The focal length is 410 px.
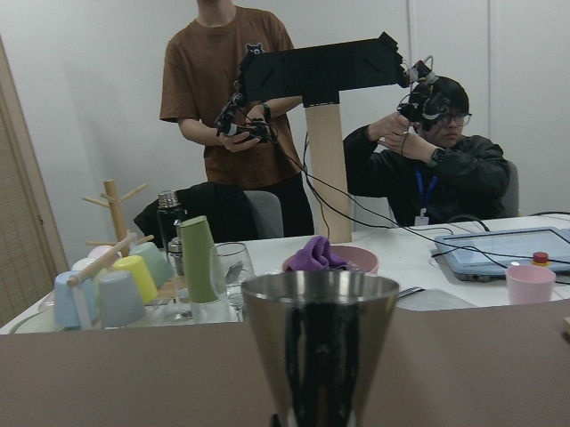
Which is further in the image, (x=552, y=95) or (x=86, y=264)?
(x=552, y=95)

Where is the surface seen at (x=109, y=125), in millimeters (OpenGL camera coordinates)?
(-1065, 544, -2501)

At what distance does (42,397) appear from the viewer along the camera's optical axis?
516 mm

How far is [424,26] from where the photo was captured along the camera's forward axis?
2.293 meters

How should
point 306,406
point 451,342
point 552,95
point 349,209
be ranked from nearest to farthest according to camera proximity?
point 306,406 < point 451,342 < point 349,209 < point 552,95

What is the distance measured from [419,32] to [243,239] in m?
1.664

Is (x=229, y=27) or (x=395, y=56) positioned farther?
(x=229, y=27)

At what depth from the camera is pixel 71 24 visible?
234.5 centimetres

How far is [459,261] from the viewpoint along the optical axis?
37.01 inches

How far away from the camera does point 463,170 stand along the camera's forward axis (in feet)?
4.347

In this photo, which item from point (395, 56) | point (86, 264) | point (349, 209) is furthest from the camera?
point (349, 209)

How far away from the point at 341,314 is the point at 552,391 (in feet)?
1.381

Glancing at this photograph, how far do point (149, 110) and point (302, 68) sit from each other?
1625mm

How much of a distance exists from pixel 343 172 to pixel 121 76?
1.811 metres

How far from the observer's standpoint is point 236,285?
0.687m

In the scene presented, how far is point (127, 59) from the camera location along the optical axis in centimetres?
239.2

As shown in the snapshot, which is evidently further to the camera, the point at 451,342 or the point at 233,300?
the point at 233,300

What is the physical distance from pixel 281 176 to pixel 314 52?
0.574 metres

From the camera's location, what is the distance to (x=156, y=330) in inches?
25.30

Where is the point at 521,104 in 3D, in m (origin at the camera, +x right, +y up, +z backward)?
(1.362, 0.644, -2.385)

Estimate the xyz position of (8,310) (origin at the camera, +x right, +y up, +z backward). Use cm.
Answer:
(-111.1, -37.8, -165.3)

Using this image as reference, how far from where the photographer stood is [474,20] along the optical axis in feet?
7.474

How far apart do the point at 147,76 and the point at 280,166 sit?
4.290 feet
